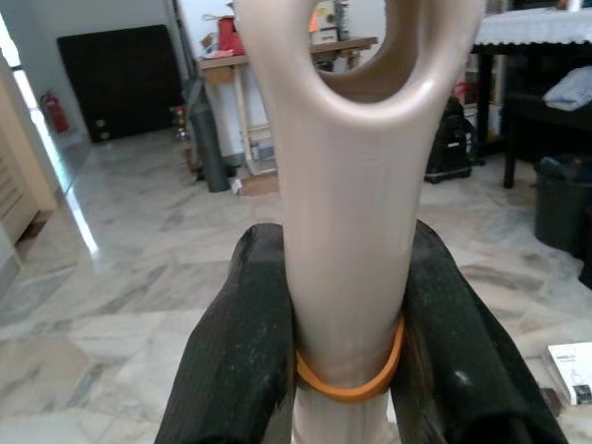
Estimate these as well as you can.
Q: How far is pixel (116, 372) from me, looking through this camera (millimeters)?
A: 1140 millimeters
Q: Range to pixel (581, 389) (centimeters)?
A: 89.2 centimeters
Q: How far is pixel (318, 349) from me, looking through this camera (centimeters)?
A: 6.9 centimeters
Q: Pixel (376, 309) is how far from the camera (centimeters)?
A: 6.5 centimeters
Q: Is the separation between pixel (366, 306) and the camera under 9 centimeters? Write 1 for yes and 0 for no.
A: 1
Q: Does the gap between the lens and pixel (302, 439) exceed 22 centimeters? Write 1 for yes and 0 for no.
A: 0
